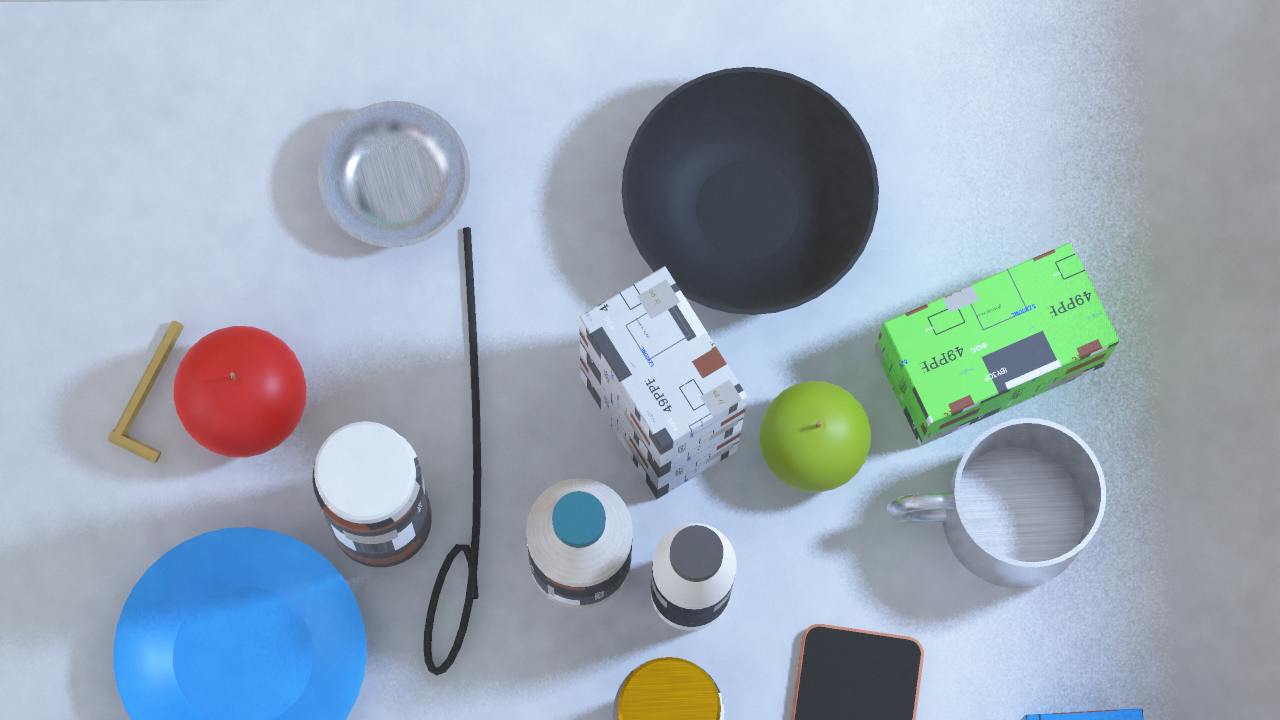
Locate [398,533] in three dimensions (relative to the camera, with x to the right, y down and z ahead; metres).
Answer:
(-0.138, 0.099, 1.942)

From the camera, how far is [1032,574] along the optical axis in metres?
1.989

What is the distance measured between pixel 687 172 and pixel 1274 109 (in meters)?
0.366

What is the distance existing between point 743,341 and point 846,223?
0.095m

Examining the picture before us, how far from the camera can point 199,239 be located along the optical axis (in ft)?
6.823

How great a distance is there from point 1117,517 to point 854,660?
183 mm

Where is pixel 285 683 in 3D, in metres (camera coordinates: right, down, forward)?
(-0.210, 0.191, 2.015)

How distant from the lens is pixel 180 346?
2.064 meters

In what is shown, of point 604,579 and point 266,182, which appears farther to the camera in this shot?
point 266,182

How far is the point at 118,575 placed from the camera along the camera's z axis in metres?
2.033

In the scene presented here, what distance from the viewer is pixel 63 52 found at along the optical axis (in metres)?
2.105

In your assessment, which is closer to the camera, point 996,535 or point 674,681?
point 674,681

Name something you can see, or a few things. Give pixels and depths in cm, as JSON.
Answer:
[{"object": "hex key", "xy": [140, 396], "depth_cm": 205.0}, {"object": "box", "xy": [995, 343], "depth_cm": 199.9}]

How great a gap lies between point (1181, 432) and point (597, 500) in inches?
15.12

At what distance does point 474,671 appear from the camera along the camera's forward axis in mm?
2022

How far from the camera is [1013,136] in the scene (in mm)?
2100

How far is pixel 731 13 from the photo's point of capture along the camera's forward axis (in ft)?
6.942
